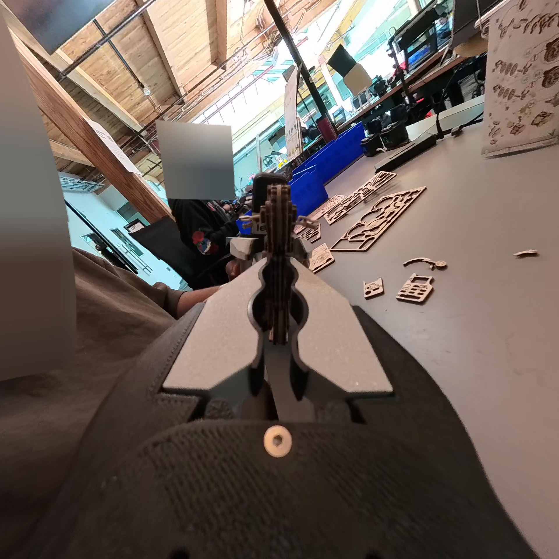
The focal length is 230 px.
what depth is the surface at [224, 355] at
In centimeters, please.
7.3 centimeters
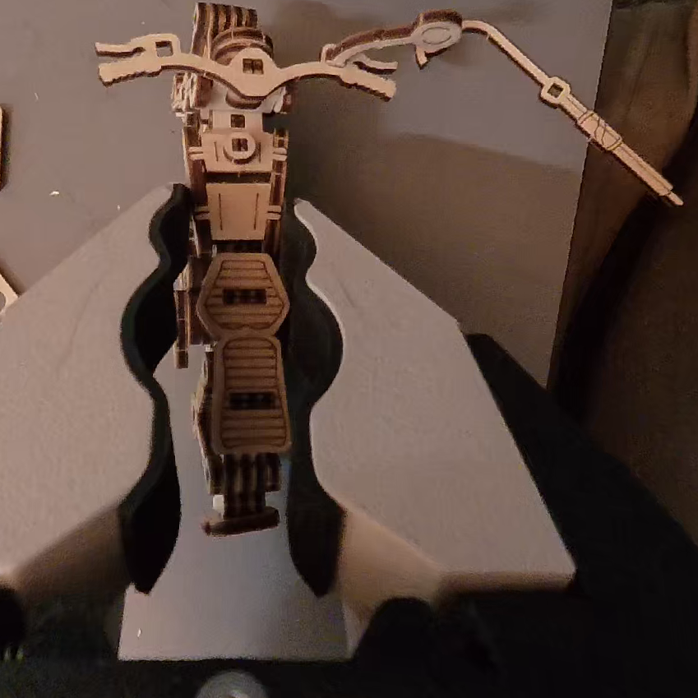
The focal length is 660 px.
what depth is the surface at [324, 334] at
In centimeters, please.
10.2 centimeters
